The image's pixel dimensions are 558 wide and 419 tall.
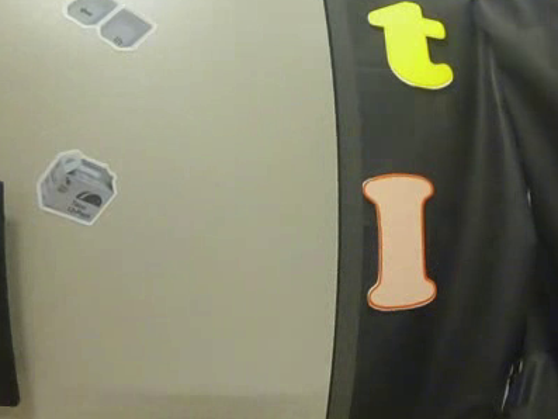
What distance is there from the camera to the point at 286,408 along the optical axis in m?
0.264

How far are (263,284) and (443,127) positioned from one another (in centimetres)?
76.4

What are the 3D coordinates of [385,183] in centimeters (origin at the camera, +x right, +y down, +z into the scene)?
(20.5, -5.9, 83.9)

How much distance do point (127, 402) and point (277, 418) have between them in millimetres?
99

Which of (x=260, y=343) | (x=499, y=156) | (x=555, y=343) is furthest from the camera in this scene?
(x=499, y=156)

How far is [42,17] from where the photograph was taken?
226 millimetres

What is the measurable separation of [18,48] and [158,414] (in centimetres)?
26.9

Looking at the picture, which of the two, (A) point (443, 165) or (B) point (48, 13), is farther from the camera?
(A) point (443, 165)

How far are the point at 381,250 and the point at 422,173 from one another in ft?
0.646

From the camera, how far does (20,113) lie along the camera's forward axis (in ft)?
0.717

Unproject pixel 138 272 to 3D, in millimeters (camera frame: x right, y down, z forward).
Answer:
(-78, 39, 237)

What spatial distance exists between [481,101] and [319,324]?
2.806ft

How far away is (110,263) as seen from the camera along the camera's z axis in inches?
9.14

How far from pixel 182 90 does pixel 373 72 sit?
70.9 centimetres

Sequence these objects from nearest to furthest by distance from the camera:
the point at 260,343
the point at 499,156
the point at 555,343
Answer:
the point at 260,343, the point at 555,343, the point at 499,156

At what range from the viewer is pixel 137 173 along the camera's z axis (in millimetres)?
238

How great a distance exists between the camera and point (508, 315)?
0.833 meters

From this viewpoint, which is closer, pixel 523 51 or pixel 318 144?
pixel 318 144

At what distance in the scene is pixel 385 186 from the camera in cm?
83.8

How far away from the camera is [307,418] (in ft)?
0.884

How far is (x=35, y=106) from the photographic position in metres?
0.222

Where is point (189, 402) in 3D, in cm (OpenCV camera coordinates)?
(-5.2, 13.3, 24.4)

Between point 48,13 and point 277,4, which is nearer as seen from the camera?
point 48,13
